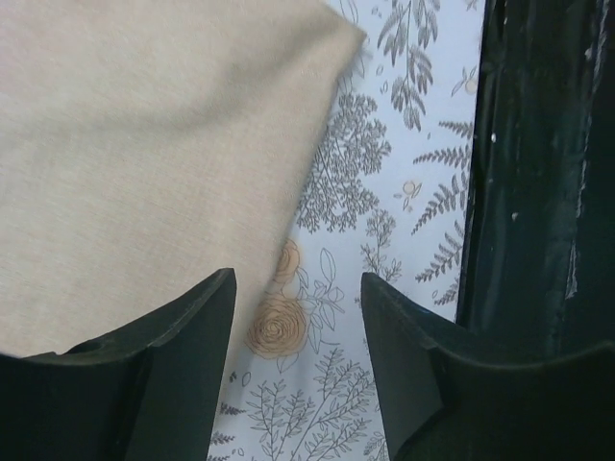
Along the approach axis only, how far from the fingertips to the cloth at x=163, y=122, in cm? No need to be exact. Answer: 10 cm
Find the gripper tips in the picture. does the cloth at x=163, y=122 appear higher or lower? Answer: Higher
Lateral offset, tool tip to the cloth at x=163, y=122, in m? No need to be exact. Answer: Left 0.08 m
